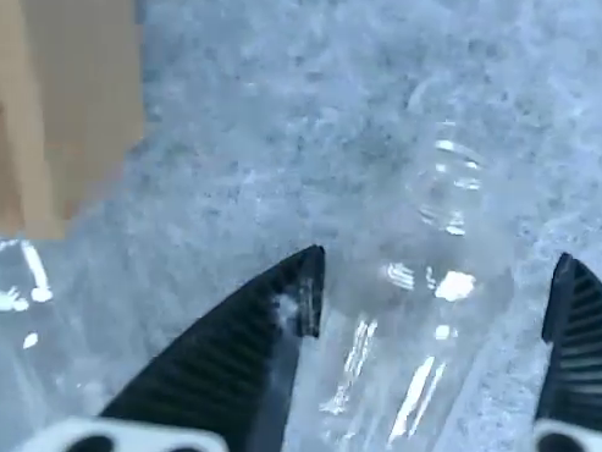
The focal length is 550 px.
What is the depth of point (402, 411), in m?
0.175
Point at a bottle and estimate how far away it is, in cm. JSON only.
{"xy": [426, 284], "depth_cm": 14.9}
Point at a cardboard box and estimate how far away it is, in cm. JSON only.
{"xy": [55, 111], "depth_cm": 8.8}
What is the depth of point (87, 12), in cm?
9.6
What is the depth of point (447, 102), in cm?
12.3
